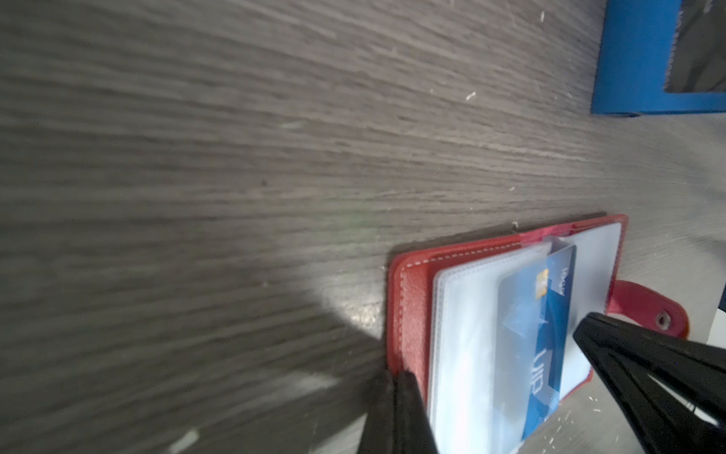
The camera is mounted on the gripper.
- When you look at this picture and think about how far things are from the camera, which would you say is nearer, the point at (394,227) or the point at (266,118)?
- The point at (266,118)
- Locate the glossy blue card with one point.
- (548,336)
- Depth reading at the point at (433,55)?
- About 7.7 cm
